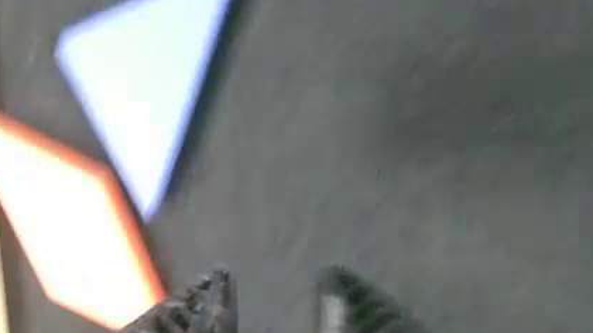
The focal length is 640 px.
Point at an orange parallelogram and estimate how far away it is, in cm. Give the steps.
Position in the image: (67, 232)
Edges: (15, 238), (118, 185)
Size in the image = √((118 - 15)² + (238 - 185)²) = 116 px
Actual size ≈ 3.1 cm
Distance = focal length × actual size / size in the image = 640 × 3.1 / 116 = 17.1 cm
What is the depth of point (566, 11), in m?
0.14
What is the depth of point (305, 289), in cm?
16.9
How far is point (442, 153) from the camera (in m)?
0.15
